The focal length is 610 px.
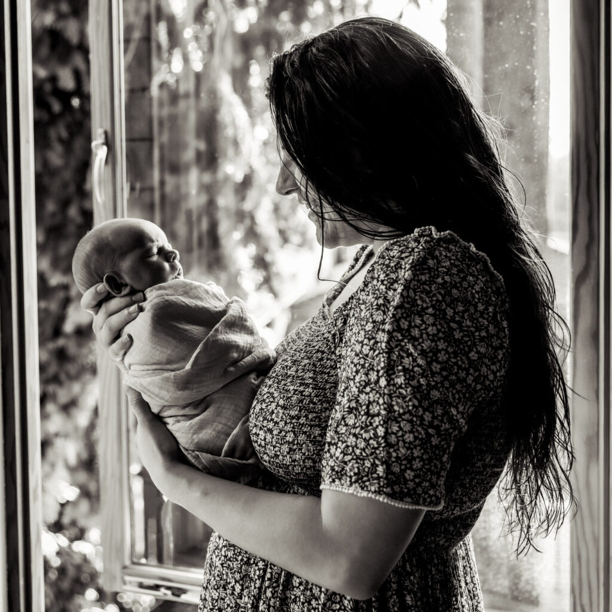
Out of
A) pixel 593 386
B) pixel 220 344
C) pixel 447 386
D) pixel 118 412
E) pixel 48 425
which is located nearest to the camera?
pixel 447 386

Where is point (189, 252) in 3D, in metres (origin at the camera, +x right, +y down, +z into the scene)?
(-0.33, -0.15, 1.72)

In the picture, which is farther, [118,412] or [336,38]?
[118,412]

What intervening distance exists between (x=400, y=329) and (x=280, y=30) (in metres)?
1.21

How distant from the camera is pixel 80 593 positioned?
6.69ft

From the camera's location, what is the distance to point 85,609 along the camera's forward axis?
2.02 m

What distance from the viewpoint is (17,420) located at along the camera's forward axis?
165cm

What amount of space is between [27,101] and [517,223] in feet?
4.63

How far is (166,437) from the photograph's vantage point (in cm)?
100

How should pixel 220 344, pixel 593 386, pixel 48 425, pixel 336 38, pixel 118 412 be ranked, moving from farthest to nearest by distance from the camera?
pixel 48 425 > pixel 118 412 > pixel 593 386 > pixel 220 344 > pixel 336 38

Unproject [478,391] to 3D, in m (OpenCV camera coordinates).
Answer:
(0.19, 0.09, 0.67)

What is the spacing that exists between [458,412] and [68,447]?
1.67m

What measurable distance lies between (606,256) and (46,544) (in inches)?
74.6

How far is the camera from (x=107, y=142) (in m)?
1.60

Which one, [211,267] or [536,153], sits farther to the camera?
[211,267]

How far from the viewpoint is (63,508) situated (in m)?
2.01

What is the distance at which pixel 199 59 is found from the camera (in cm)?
166

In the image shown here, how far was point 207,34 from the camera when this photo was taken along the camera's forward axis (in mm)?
1651

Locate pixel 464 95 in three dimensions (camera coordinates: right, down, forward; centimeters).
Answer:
(21, -28, 82)

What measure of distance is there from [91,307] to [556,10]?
1103mm

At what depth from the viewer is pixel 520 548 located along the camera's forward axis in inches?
53.4

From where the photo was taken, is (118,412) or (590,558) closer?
(590,558)

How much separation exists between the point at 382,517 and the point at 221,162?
1250 millimetres
